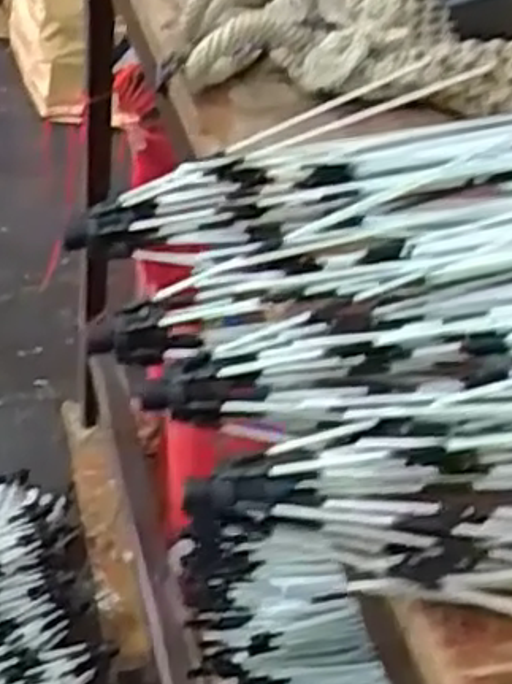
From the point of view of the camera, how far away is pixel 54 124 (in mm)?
1938

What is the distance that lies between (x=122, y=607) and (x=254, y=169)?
811 millimetres

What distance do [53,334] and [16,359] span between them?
6.6 cm

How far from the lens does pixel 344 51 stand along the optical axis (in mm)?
643

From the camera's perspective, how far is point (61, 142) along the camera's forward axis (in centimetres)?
192.6

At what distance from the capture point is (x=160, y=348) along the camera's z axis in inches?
17.38

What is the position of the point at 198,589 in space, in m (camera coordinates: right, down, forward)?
(-0.050, 0.214, 0.898)

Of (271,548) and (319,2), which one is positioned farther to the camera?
(271,548)

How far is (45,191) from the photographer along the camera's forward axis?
1.852 metres

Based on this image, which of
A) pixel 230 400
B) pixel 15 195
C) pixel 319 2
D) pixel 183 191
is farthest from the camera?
pixel 15 195

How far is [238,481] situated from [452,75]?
384mm

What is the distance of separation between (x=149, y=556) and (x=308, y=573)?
273 millimetres

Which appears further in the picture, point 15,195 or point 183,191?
point 15,195

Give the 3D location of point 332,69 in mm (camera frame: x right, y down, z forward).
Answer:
(49, -175, 647)

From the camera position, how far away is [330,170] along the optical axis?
0.513 metres

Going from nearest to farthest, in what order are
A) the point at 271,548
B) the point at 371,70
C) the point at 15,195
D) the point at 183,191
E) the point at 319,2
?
the point at 183,191, the point at 371,70, the point at 319,2, the point at 271,548, the point at 15,195

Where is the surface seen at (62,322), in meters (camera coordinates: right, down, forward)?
(-0.295, -0.029, 1.545)

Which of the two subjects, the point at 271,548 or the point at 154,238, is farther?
the point at 271,548

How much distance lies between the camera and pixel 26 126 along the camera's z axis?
6.452 feet

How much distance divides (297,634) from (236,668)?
59mm

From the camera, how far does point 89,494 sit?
133.8 centimetres

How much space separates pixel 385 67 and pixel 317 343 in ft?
1.004

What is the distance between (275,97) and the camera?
0.664 metres
